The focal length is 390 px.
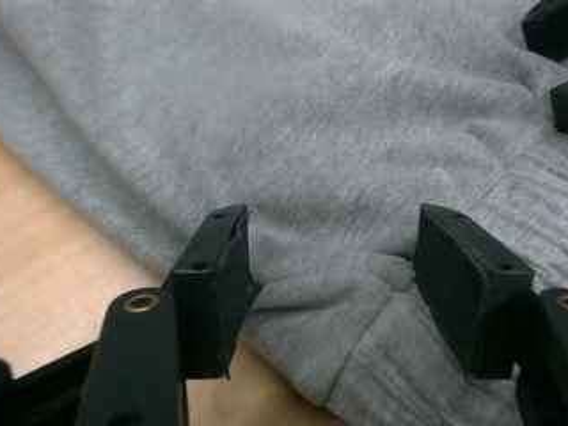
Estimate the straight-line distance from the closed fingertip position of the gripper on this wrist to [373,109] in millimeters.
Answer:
49

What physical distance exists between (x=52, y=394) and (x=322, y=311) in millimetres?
55

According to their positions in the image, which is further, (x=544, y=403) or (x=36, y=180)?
(x=36, y=180)

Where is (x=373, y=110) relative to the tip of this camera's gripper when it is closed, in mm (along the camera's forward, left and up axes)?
(16, -17, 42)

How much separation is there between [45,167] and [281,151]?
75 mm

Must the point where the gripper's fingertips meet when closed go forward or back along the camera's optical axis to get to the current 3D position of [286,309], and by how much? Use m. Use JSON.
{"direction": "back", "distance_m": 0.019}

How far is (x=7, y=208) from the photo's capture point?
0.127m

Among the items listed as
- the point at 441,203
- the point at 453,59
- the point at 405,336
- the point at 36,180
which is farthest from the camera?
the point at 453,59

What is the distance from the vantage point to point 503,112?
13.4 centimetres

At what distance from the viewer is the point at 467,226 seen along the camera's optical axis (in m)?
0.082

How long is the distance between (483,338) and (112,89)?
13.3cm

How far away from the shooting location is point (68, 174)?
11.8 cm

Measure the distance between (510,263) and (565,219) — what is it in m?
0.052

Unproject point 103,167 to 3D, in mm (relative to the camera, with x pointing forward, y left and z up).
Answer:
(120, 55, 14)

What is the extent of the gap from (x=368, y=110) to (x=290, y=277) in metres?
0.065

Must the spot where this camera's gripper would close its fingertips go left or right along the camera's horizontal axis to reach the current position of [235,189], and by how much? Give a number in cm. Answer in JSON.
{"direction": "left", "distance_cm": 2.7}

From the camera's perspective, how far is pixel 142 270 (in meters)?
0.105

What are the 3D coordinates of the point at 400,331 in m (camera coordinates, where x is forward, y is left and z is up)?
(0.087, -0.027, -0.027)

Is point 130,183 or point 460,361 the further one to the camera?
point 130,183

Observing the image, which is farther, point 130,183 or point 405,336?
point 130,183

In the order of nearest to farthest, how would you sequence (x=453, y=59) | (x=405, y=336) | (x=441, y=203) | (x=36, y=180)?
(x=405, y=336), (x=441, y=203), (x=36, y=180), (x=453, y=59)

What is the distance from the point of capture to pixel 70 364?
63mm

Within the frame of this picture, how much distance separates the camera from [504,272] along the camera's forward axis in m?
0.065

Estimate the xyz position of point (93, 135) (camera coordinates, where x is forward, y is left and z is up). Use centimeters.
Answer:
(12.1, 5.9, 2.4)

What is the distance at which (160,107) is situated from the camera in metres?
0.131

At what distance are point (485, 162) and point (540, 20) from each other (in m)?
0.063

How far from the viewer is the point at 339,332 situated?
89mm
